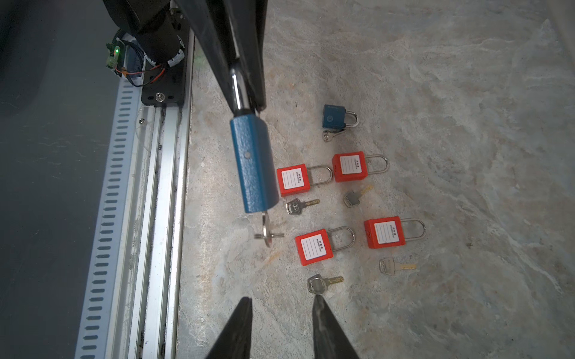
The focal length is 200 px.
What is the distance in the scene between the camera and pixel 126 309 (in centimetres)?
28.5

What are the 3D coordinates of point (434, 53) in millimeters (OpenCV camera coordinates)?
(299, -249, 384)

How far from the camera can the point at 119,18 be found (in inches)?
10.79

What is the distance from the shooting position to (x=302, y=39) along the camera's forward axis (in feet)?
1.290

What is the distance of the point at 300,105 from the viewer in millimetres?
361

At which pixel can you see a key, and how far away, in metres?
(266, 232), 0.307 metres

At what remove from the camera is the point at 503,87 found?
0.367 metres

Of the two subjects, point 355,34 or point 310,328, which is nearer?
point 310,328

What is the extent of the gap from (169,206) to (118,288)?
0.413 ft

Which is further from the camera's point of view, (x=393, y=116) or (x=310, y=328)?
(x=393, y=116)

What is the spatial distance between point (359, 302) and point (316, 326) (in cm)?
25.0

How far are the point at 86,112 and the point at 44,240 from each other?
20.6 cm

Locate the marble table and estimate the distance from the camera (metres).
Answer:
[451, 93], 0.365 metres

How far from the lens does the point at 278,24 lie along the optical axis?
15.83 inches

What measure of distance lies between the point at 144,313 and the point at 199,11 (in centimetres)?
34.9

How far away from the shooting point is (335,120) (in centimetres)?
33.8

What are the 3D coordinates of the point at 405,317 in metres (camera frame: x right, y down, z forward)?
(0.181, 0.163, 0.283)

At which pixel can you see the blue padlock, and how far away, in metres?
(253, 164), 0.085 metres

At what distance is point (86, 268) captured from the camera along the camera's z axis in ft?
0.973

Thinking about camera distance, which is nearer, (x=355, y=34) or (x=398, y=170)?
(x=398, y=170)
